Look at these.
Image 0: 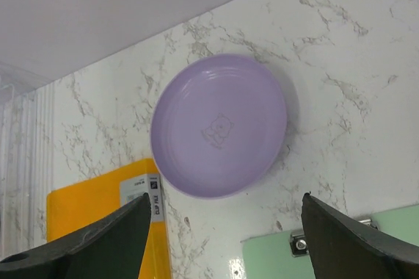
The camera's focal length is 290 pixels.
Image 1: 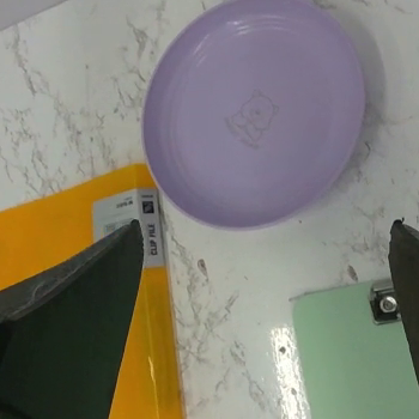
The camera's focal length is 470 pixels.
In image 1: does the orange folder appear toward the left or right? left
